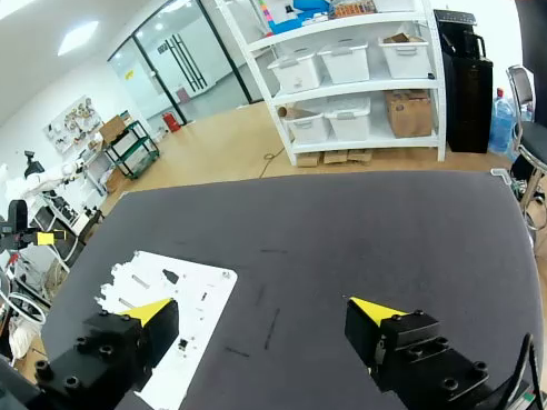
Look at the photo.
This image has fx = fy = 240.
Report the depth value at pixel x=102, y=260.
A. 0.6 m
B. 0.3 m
A
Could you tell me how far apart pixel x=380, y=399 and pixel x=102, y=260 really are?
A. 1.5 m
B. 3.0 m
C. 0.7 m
C
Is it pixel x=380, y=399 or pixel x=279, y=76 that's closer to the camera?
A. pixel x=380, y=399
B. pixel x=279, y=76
A
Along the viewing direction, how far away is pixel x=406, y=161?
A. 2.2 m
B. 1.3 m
B
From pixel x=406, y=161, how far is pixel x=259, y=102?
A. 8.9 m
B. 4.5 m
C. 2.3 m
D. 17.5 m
C
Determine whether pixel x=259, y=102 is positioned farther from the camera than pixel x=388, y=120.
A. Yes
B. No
A
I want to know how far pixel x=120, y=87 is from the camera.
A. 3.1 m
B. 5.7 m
A
